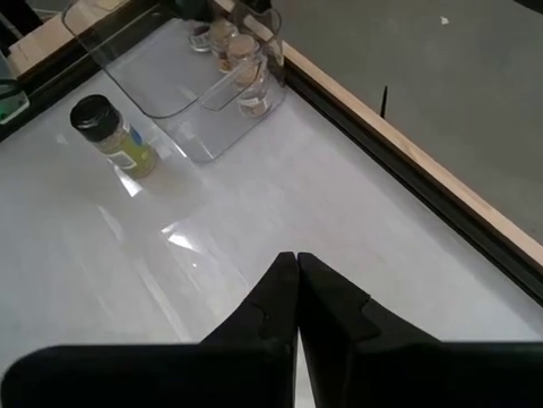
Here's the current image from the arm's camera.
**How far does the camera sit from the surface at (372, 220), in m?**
0.377 m

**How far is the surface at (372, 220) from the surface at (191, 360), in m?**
0.360 m

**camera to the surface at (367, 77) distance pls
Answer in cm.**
151.5 cm

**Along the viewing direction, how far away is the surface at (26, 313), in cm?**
40.4 cm

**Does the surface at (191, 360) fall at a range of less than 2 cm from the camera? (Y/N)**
N

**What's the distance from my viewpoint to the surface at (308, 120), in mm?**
438 mm

